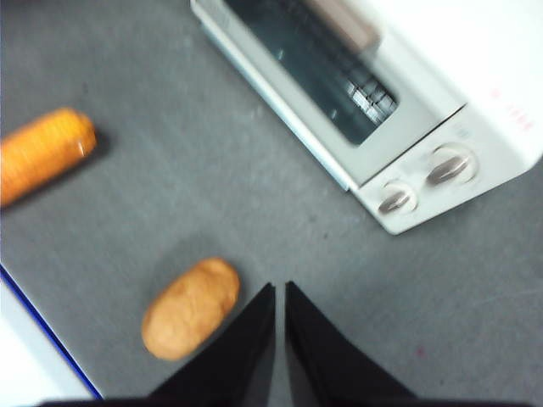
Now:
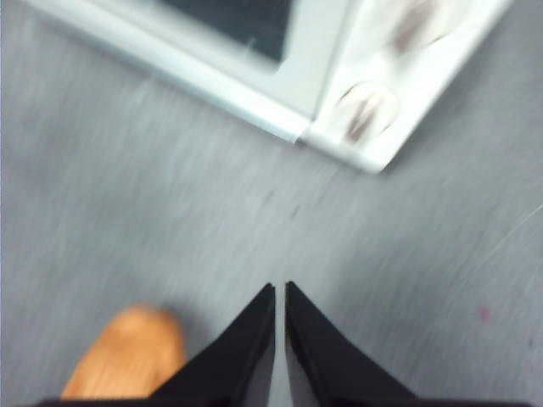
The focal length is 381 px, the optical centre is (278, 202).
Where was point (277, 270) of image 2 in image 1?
[300, 272]
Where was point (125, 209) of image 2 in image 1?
[218, 193]
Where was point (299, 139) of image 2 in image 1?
[348, 188]
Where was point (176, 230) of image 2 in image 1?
[246, 219]
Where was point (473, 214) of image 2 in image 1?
[441, 286]
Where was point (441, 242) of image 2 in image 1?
[412, 296]
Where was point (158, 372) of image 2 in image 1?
[223, 304]
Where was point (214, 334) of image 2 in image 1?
[249, 295]
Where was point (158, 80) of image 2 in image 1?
[266, 109]
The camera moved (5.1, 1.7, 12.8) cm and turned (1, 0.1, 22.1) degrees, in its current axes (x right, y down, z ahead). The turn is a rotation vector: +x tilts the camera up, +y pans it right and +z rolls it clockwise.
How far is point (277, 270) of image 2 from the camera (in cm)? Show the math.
Match in image 1: (300, 272)
Lens distortion: small
Corrected for the turn = (300, 272) rotated by (-1, -0.1, -22.1) degrees = (325, 265)
Disparity in x = 325 - 277 = 48 px
Pixels from centre = 325 - 278 = 47 px
Depth = (focal length · move right - pixels from centre · move ahead) / disparity = (381 · 5.1 - 47 · 12.8) / 48 = (1943.1 - 601.6) / 48 = 1341.5 / 48 = 27.9 cm
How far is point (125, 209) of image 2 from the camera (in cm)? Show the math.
Match in image 1: (218, 193)
Lens distortion: small
Corrected for the turn = (218, 193) rotated by (-1, -0.1, -22.1) degrees = (220, 223)
Disparity in x = 220 - 125 = 95 px
Pixels from centre = 220 - 278 = -58 px
Depth = (focal length · move right - pixels from centre · move ahead) / disparity = (381 · 5.1 - (-58) · 12.8) / 95 = (1943.1 - (-742.4)) / 95 = 2685.5 / 95 = 28.3 cm
